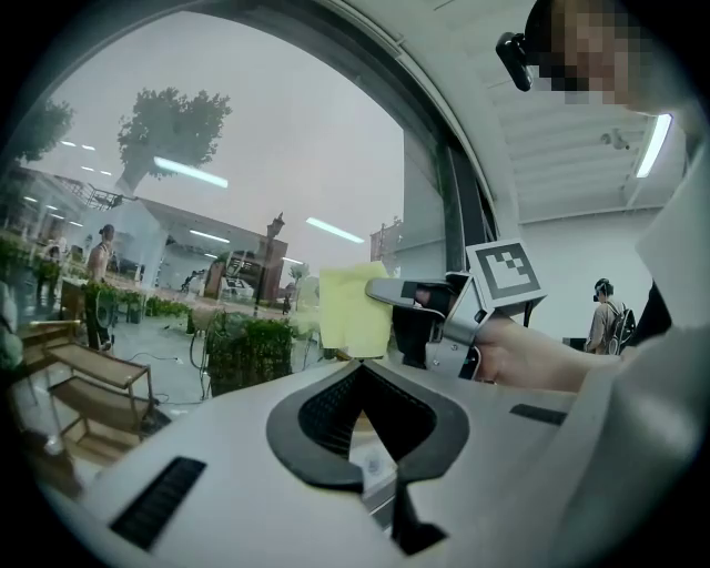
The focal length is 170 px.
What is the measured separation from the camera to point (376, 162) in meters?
0.74

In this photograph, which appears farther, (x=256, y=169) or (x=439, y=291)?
(x=256, y=169)

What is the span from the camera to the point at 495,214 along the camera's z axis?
1201 millimetres

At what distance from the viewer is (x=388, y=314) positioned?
8.35 inches

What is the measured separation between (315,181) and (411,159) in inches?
28.96

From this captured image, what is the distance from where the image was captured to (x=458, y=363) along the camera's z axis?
0.13m

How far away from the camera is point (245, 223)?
0.42 meters

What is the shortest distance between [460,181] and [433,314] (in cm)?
118.8

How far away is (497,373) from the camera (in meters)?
0.12

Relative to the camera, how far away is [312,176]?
1.799 feet

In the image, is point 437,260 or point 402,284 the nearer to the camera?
point 402,284

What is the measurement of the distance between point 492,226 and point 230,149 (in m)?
1.93

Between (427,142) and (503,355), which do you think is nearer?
(503,355)

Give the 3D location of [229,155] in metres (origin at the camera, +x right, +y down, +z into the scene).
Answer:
(-0.409, -0.398, 0.374)

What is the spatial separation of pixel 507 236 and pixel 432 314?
1.96m

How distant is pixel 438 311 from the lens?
0.16m

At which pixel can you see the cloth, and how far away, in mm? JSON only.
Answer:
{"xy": [353, 313], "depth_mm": 213}

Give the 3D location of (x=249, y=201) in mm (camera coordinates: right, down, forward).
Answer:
(-332, -245, 427)
